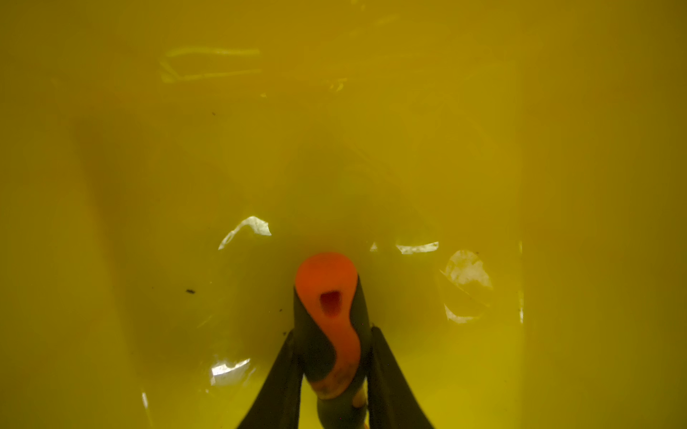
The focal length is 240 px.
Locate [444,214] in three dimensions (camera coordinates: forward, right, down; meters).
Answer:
(0.094, 0.042, 0.003)

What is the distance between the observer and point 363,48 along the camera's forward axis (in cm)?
7.7

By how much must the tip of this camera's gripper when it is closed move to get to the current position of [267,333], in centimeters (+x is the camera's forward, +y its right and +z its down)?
(0.3, -2.7, -0.3)

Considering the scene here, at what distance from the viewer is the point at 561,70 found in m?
0.07

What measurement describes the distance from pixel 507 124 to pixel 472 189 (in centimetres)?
2.5

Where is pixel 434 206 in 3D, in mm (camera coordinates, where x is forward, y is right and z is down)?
(93, 38, 0)

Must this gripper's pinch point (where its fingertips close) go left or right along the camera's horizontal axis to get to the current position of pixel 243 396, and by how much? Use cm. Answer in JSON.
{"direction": "left", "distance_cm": 3.8}

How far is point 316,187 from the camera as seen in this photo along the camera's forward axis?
0.285ft

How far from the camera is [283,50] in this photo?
75 millimetres

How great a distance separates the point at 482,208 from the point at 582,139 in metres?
0.03

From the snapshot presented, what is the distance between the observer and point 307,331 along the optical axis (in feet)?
0.23

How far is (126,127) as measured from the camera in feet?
0.24

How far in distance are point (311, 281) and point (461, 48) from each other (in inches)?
3.32

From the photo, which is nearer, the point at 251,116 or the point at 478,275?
the point at 251,116

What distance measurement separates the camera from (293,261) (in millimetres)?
92

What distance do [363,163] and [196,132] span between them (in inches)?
2.20

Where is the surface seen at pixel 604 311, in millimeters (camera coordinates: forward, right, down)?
(74, 83, 30)

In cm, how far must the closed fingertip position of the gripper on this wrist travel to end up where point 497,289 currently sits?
7.3

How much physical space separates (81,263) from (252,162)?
0.06 m

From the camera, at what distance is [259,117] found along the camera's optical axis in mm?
79

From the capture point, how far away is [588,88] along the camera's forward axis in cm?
6.8

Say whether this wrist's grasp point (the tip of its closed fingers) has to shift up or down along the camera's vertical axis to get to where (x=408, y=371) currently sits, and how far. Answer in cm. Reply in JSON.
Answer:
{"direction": "down", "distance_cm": 2.0}

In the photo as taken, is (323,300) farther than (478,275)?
No

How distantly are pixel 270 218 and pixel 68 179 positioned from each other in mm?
57

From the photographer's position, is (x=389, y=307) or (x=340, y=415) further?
(x=389, y=307)
